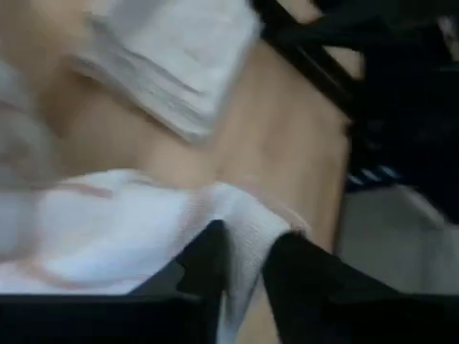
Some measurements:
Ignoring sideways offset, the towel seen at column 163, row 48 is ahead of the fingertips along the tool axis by 30.9 cm.
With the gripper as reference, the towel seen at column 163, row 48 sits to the left.
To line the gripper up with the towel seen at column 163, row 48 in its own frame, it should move 7.5 cm left and 7.2 cm up.
